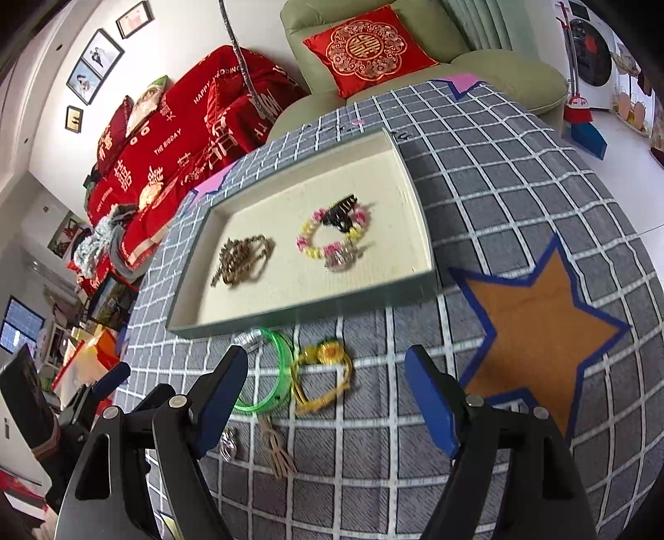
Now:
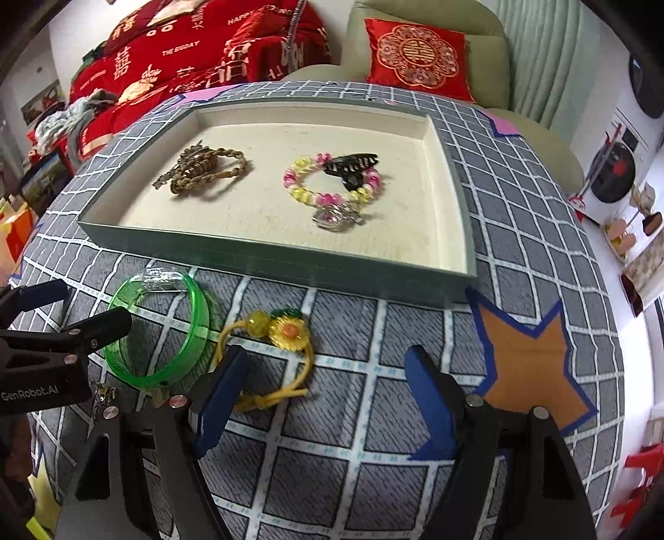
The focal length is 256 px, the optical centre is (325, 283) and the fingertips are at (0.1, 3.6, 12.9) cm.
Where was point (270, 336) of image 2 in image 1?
[319, 359]
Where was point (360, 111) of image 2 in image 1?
[333, 153]
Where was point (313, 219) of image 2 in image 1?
[327, 268]
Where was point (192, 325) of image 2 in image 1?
[280, 368]
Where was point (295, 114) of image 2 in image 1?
[288, 179]
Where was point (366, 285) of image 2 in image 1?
[374, 302]
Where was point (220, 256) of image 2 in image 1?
[277, 318]
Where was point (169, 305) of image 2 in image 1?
[254, 361]
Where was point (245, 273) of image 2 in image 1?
[296, 323]
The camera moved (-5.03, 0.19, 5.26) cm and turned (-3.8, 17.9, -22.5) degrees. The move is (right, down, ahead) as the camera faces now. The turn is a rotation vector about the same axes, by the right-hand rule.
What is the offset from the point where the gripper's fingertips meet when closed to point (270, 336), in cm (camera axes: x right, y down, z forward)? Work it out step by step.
Same point in image 1: (319, 359)
Lens distortion: small
Corrected for the turn = (319, 359) rotated by (3.8, -17.9, 22.5) degrees = (211, 321)
Parallax in x = 211 - 270 = -59 px
Pixels from centre = 211 - 325 = -114 px
Depth = (focal length * move right - pixels from centre * move ahead) / parallax = (256 * (-5.03) - (-114) * 5.26) / (-59) = (-1287.68 - (-599.64)) / (-59) = -688.04 / (-59) = 11.7 cm
Right of the camera = (x - centre x) * depth / focal length = (270 - 325) * 11.7 / 256 = -2.5 cm
Down from the camera = (y - centre y) * depth / focal length = (336 - 283) * 11.7 / 256 = 2.4 cm
From the fingertips = (right, down, depth) - fingertips = (-2.5, 2.4, 11.7) - (0.1, 3.6, 12.9) = (-2.6, -1.2, -1.2) cm
If I closed now, would that point be between the fingertips? maybe
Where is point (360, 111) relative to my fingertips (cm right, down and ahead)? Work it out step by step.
Same point in image 1: (333, 153)
Lens distortion: large, but it has little effect on this depth
Corrected for the turn = (333, 153) rotated by (3.8, -17.9, 22.5) degrees = (308, 128)
Parallax in x = 308 - 360 = -52 px
Pixels from centre = 308 - 325 = -17 px
Depth = (focal length * move right - pixels from centre * move ahead) / parallax = (256 * (-5.03) - (-17) * 5.26) / (-52) = (-1287.68 - (-89.42)) / (-52) = -1198.26 / (-52) = 23.0 cm
Right of the camera: about 3.8 cm
Down from the camera: about -18.7 cm
From the fingertips = (right, down, depth) - fingertips = (3.8, -18.7, 23.0) - (0.1, 3.6, 12.9) = (3.7, -22.3, 10.1) cm
If I closed now, would that point be between the fingertips? no
